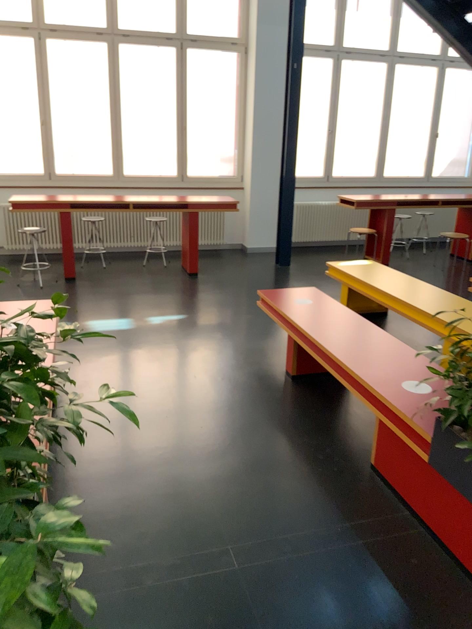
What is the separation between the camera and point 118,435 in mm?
2887

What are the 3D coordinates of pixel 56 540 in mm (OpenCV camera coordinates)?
(-305, 398, 900)

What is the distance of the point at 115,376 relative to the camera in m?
3.66

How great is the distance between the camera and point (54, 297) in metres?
1.50

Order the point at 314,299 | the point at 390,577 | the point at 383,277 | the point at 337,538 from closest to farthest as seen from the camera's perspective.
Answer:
the point at 390,577 < the point at 337,538 < the point at 314,299 < the point at 383,277

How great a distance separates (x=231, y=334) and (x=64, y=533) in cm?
344

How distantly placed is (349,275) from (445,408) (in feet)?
9.29

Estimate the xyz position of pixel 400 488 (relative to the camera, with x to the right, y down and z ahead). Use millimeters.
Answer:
(763, 835, 2426)

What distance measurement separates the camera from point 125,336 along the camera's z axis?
424cm

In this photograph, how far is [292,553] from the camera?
6.97ft

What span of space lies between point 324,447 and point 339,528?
617 mm

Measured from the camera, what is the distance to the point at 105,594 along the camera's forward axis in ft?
6.18

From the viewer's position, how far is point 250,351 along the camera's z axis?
409cm

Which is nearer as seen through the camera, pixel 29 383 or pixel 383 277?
pixel 29 383

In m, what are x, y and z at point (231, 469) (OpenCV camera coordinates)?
(-0.02, 0.81, 2.64)

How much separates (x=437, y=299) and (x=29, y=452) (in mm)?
3525

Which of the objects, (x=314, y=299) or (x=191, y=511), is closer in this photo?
(x=191, y=511)

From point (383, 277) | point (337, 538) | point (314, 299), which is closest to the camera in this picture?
point (337, 538)

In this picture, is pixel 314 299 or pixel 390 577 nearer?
pixel 390 577

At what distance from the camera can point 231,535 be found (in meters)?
2.20

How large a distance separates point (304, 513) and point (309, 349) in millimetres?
1047

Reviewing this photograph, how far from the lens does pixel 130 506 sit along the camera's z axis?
2340mm

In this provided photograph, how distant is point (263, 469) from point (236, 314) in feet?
7.74
